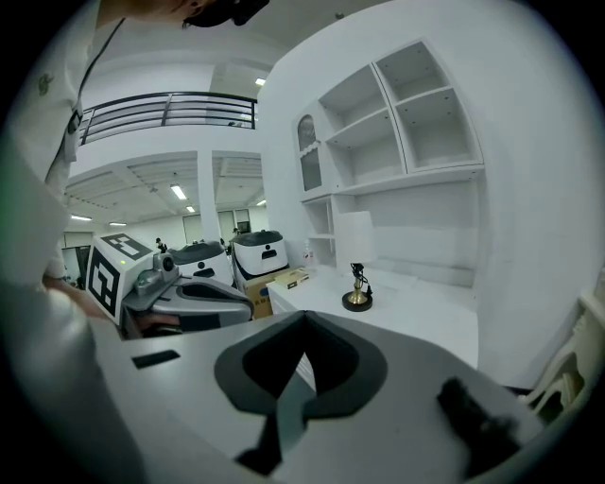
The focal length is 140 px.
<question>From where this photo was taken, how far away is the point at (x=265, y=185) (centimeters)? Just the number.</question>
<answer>212.8</answer>
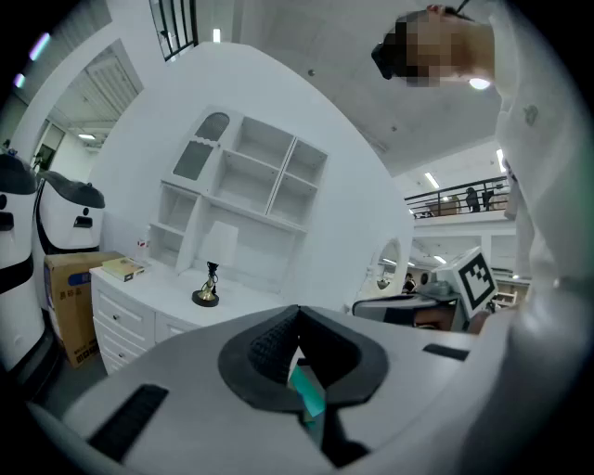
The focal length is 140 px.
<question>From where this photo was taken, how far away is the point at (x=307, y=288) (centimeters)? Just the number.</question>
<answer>117.1</answer>
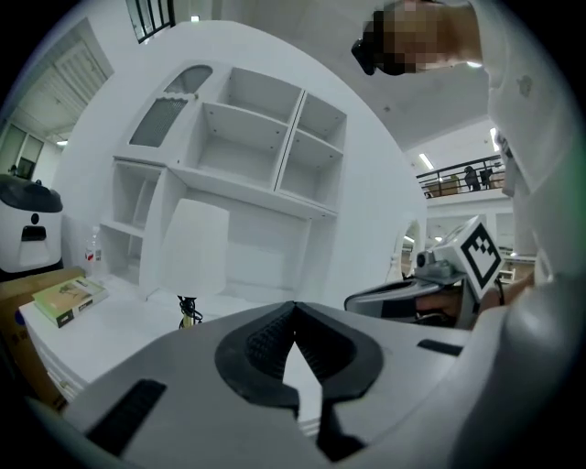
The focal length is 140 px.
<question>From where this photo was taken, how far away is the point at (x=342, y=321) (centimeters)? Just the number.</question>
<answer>6.6</answer>
